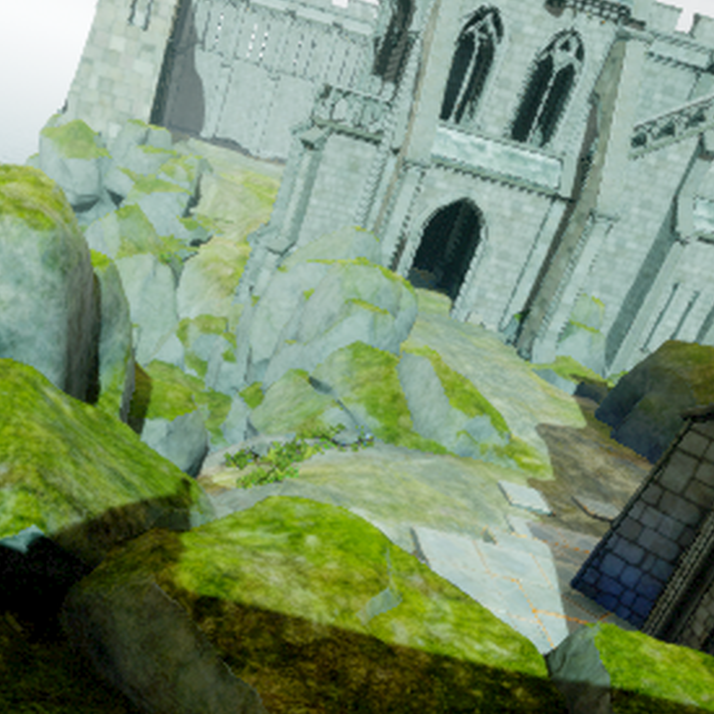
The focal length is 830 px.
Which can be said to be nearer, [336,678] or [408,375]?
[336,678]

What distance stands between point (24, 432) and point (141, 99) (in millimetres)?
53307

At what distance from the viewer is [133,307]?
3718 centimetres

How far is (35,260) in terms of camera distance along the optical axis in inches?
320

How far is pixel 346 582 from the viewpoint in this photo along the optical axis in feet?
16.6

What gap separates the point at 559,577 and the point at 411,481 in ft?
12.4

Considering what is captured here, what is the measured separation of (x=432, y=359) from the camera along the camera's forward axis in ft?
75.1

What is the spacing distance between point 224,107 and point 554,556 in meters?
58.5

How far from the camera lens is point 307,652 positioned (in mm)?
4433

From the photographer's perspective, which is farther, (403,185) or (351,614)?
(403,185)

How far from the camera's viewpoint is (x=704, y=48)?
38.6 meters

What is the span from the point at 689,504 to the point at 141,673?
466 inches

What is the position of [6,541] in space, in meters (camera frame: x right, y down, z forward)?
(-2.08, 1.10, 4.59)

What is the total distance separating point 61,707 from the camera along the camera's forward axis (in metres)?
4.07

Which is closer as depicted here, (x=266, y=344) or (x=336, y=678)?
(x=336, y=678)

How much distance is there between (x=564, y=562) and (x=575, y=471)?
692 centimetres

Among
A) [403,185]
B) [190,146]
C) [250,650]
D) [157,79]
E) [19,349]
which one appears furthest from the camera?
[190,146]

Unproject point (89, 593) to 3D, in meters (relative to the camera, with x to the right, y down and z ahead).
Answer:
(-1.61, 1.43, 4.72)

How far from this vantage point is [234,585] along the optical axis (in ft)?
15.3

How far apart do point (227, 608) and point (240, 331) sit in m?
29.9

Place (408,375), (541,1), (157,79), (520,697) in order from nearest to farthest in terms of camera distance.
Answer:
(520,697)
(408,375)
(541,1)
(157,79)

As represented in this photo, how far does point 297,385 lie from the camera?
25.4 m

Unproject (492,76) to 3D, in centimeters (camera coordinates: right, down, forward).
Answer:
(479, -1060, 3480)
